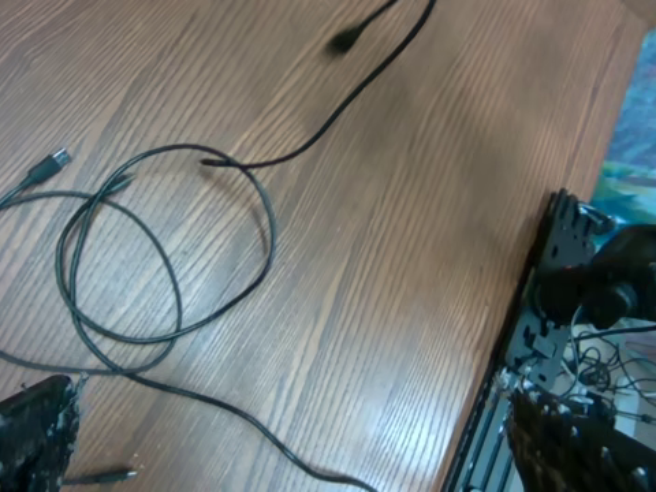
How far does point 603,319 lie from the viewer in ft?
1.367

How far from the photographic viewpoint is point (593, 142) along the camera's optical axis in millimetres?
653

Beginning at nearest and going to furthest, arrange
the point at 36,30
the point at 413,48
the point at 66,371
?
the point at 66,371
the point at 36,30
the point at 413,48

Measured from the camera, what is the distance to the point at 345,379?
451 mm

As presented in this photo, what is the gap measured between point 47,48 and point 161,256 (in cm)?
23.4

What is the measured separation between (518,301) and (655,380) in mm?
1377

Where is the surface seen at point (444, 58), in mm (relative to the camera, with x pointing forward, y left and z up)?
(588, -151, 245)

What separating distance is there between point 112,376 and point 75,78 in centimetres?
28.8

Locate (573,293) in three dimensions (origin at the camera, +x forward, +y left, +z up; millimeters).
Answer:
(456, -243, -47)

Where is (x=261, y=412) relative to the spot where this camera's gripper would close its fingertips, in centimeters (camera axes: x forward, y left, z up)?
(32.1, 5.6, -12.3)

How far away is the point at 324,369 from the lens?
1.463ft

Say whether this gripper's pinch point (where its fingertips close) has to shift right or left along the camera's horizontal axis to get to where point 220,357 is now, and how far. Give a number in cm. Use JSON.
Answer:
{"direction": "left", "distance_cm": 9.4}

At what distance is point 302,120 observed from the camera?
49.6 cm

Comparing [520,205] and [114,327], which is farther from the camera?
[520,205]

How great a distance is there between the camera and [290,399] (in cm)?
42.8

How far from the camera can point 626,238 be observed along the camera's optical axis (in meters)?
0.429

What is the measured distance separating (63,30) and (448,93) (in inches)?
17.55

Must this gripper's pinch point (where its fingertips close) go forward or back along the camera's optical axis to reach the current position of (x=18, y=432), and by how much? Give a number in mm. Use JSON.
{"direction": "back", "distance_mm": 23}

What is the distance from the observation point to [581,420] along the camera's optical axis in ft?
0.254

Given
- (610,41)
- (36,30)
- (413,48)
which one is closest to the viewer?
(36,30)

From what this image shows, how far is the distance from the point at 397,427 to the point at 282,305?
173 mm

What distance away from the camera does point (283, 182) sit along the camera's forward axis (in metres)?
0.472

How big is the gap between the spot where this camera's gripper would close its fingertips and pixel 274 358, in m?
0.347

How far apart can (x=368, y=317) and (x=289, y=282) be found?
0.094 meters

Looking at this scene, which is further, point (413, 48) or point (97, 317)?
point (413, 48)

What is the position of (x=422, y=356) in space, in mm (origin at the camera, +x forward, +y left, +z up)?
(488, -102, -119)

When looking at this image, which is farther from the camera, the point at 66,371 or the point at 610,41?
the point at 610,41
